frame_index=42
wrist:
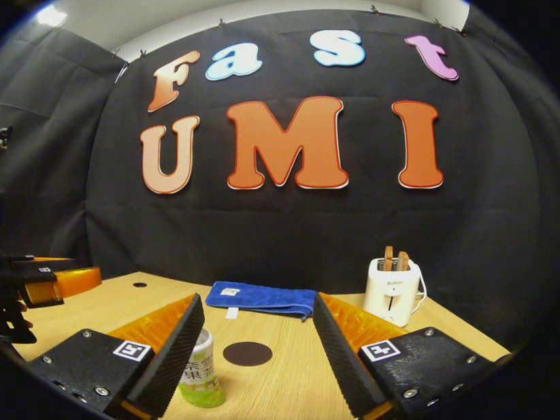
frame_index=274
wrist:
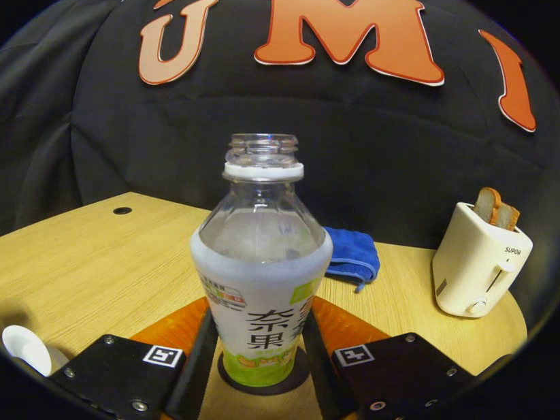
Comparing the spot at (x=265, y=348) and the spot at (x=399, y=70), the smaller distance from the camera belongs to the spot at (x=265, y=348).
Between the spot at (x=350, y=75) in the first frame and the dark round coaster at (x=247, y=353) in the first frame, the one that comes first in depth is the dark round coaster at (x=247, y=353) in the first frame.
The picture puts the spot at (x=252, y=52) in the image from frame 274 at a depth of 30.5 cm.
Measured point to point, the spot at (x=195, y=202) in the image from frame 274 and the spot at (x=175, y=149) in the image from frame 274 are 15.6 cm apart.
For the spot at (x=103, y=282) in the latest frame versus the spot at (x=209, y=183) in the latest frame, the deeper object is the spot at (x=209, y=183) in the latest frame.
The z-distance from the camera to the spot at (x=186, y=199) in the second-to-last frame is 65.7 cm.
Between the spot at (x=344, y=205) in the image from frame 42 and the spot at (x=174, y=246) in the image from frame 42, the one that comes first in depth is the spot at (x=344, y=205) in the image from frame 42.
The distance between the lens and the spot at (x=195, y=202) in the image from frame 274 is 51.1 cm.
